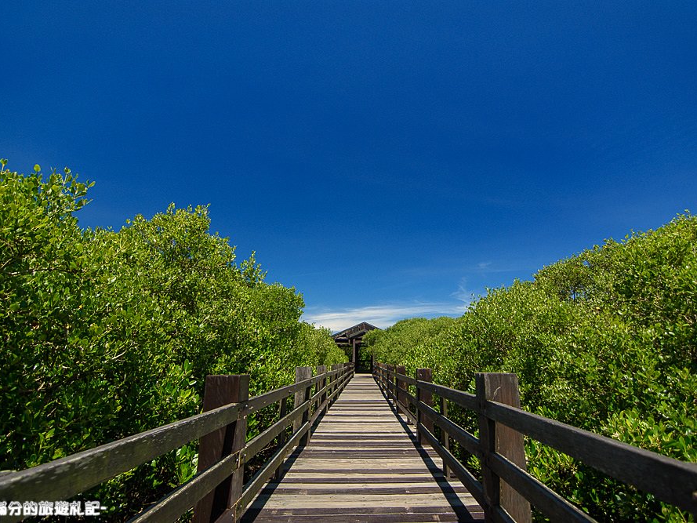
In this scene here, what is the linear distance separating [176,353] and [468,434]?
5.46 m

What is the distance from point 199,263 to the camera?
965cm

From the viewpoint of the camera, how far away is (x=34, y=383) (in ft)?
12.5

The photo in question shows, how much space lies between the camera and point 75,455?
1.38 meters

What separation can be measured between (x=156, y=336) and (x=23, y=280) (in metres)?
1.93

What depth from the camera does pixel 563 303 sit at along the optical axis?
8867 mm

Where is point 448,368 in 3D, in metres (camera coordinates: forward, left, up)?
(9.30, -2.61, -2.80)

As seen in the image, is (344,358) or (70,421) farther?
(344,358)

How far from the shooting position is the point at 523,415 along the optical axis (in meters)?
2.29

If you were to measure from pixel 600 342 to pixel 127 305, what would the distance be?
23.3ft

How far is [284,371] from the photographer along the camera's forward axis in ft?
30.2

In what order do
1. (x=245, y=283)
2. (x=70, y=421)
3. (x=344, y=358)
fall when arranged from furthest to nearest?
(x=344, y=358) → (x=245, y=283) → (x=70, y=421)

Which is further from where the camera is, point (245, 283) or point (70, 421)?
point (245, 283)

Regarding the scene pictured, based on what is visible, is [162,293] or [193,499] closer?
[193,499]

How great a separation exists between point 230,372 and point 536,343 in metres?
6.41

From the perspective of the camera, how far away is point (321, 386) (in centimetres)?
1021

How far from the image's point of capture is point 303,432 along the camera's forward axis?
634cm

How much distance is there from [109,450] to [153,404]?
12.6 ft

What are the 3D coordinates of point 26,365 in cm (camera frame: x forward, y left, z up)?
(371, 316, -102)

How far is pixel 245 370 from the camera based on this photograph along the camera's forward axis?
7.65 m

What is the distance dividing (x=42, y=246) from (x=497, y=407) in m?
4.66

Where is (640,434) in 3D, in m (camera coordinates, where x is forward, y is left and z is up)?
(3.28, -2.75, -1.63)

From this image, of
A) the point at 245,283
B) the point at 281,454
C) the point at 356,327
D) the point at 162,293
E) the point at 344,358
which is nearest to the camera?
the point at 281,454
